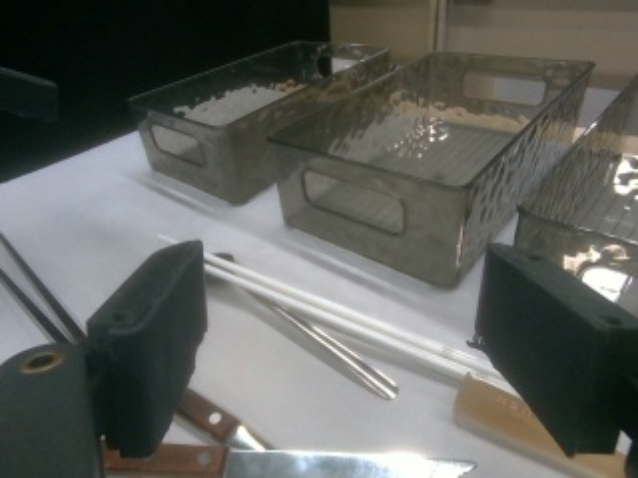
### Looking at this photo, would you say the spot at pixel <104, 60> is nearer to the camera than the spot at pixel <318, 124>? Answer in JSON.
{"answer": false}

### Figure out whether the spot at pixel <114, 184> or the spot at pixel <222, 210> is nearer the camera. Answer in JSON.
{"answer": "spot at pixel <222, 210>"}

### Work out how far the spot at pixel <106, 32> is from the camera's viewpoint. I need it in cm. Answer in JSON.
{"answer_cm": 103.6}

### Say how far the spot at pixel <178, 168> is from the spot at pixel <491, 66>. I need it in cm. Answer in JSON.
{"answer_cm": 32.9}

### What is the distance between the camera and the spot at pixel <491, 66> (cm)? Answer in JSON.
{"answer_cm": 44.0}

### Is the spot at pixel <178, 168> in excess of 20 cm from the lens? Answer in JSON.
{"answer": true}

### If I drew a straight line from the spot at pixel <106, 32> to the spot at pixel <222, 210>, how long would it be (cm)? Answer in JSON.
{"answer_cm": 91.4}

